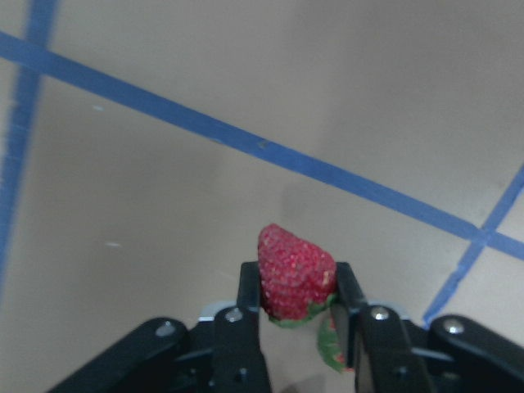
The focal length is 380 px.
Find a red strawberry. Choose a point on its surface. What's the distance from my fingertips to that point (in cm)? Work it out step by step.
Where the fingertips would meet: pixel (296, 288), depth ≈ 15.9 cm
Red strawberry: pixel (297, 269), depth ≈ 13.1 cm
Forward = object depth - fingertip depth = 13.1 - 15.9 = -2.8 cm
Right of the fingertips ≈ -0.2 cm
Down from the fingertips ≈ -1.3 cm
Total distance = √(forward² + right² + down²) = √((-2.8)² + (-0.2)² + (-1.3)²) = 3.1 cm
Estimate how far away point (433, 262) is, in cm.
21.5
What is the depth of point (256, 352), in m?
0.089
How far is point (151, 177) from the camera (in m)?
0.176
